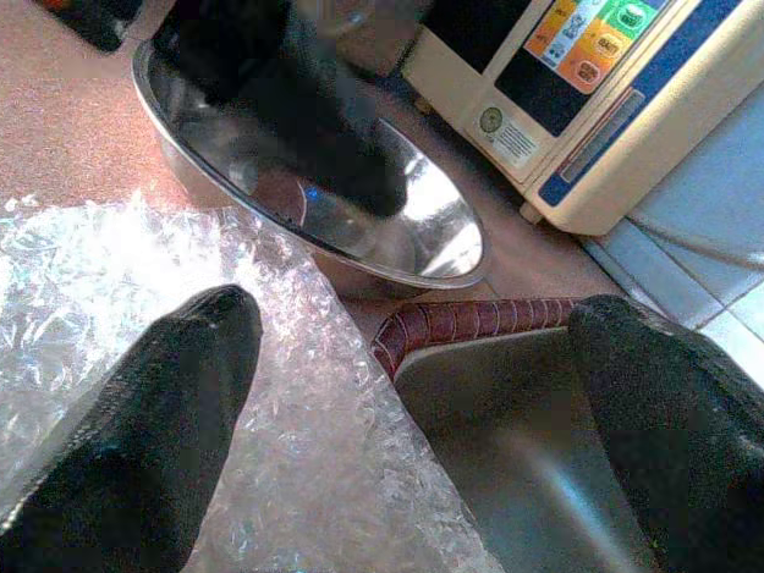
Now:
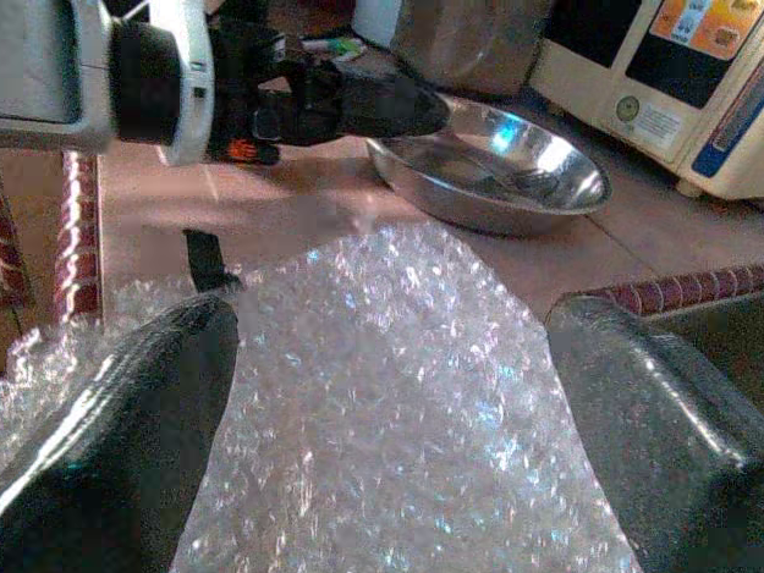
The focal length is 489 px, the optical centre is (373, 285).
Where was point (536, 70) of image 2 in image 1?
[410, 57]
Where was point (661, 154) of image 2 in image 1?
[514, 173]
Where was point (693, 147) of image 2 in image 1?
[543, 173]
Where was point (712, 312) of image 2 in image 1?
[536, 339]
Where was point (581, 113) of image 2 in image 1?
[446, 113]
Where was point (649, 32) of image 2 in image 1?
[523, 47]
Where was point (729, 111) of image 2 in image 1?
[579, 145]
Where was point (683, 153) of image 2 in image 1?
[533, 177]
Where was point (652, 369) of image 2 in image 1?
on the gripper
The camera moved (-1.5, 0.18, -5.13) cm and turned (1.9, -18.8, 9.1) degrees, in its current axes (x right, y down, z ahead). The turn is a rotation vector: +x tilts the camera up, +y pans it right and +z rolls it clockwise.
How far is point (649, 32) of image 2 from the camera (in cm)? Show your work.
Match in image 1: (523, 47)
Lens distortion: small
Without the rotation = (523, 47) rotated by (-1.9, 18.8, -9.1) degrees = (672, -7)
Shift in y = -7 - 32 = -39 px
Pixels from centre = -7 - 285 = -292 px
Depth = (focal length · move down - pixels from centre · move ahead) / shift = (489 · 0.18 - (-292) · (-5.13)) / (-39) = (88.02 - 1497.96) / (-39) = -1409.94 / (-39) = 36.2 cm
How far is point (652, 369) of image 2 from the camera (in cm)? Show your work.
Match in image 1: it moves with the camera, so can't triangulate
Estimated depth ≈ 6.9 cm
